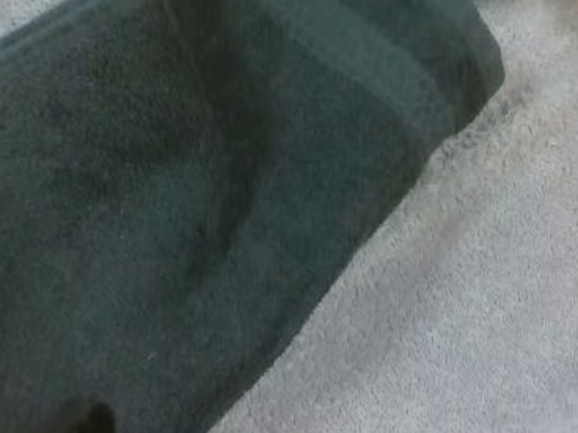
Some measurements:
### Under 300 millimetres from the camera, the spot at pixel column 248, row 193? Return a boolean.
false

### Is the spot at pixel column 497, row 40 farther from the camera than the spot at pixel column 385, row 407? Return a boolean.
true

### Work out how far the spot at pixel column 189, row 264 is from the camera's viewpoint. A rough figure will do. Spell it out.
three hundred forty-five millimetres

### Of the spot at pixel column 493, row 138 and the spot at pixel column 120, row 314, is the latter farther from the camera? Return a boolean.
false

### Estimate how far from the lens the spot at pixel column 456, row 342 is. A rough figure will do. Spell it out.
three hundred eighty-one millimetres

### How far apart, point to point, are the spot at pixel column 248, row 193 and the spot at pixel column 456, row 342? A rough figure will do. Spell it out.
one hundred four millimetres

